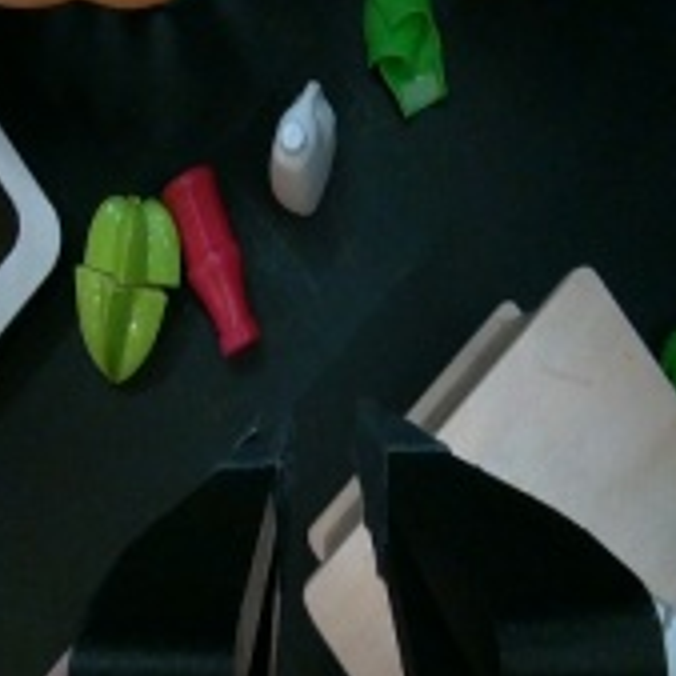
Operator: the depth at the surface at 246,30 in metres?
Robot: approx. 0.363 metres
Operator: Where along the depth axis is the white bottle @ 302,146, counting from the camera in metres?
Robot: approx. 0.294 metres
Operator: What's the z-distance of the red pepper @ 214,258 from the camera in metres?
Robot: approx. 0.331 metres
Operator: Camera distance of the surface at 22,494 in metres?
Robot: approx. 0.347 metres
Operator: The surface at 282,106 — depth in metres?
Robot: approx. 0.362 metres
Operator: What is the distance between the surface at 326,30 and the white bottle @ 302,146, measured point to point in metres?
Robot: approx. 0.098 metres
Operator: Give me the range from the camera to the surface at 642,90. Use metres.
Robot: approx. 0.371 metres
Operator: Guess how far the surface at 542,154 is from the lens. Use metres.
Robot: approx. 0.367 metres
